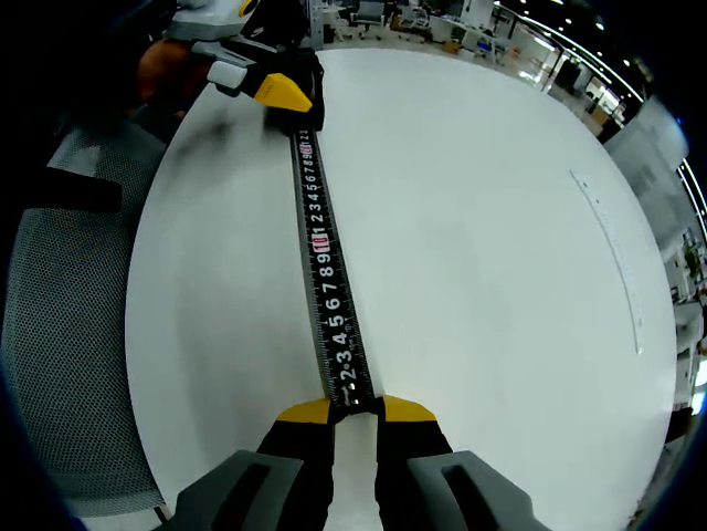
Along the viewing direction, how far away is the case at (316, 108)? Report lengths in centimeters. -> approximately 17.7 cm
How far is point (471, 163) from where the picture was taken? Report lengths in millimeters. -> approximately 194 mm
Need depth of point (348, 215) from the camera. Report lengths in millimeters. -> approximately 167 mm
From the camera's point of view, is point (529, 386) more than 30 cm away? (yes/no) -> no
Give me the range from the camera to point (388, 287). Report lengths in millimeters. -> approximately 151 mm
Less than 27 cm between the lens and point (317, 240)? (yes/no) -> yes
